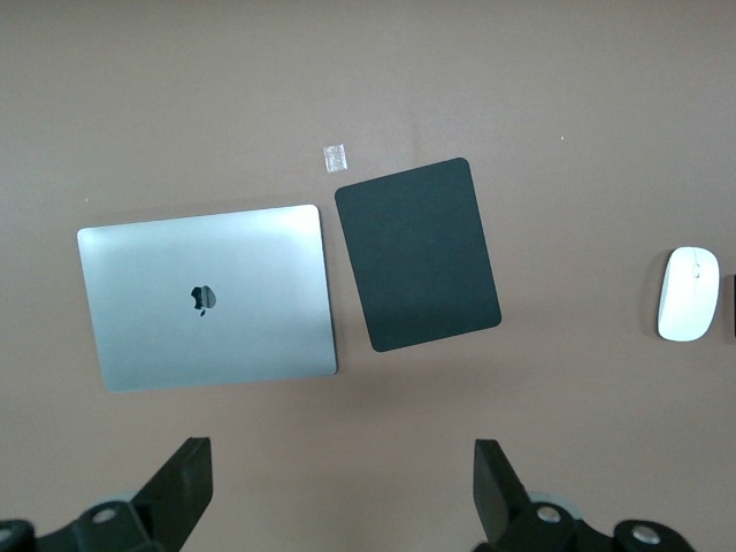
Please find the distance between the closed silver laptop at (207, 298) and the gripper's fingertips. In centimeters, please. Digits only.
43.1

